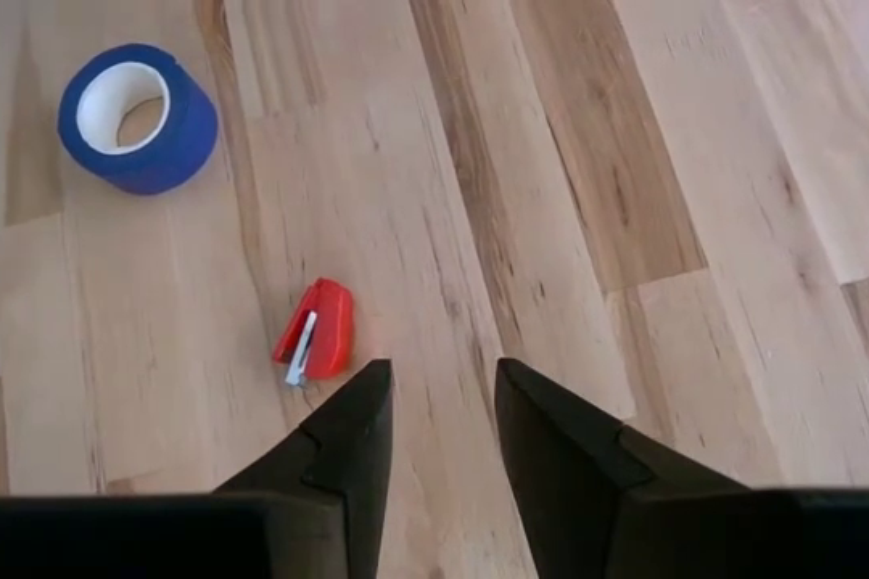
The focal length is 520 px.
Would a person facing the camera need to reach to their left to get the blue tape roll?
no

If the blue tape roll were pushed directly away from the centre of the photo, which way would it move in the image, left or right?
left

